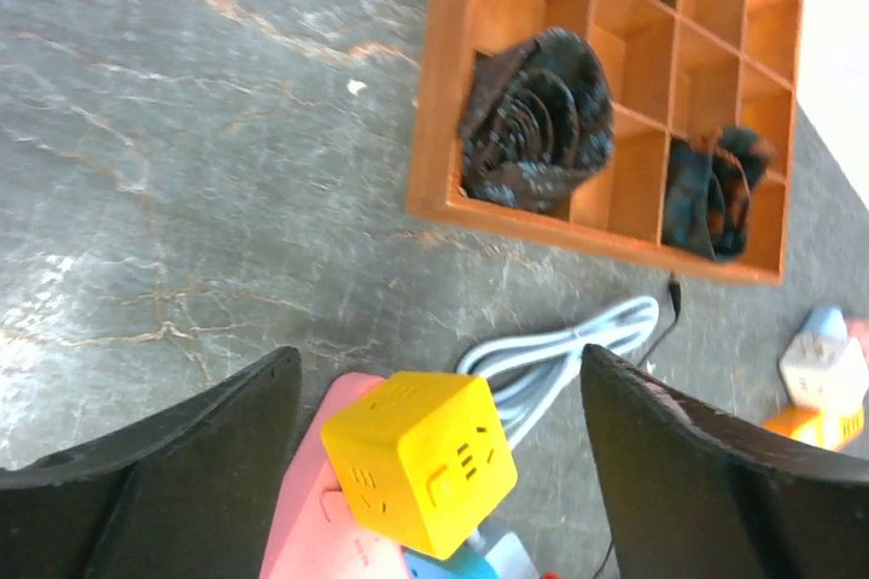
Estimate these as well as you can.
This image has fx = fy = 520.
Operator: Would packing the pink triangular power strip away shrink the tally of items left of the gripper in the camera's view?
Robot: Yes.
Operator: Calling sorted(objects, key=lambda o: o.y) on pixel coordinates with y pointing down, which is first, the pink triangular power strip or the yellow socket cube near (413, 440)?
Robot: The yellow socket cube.
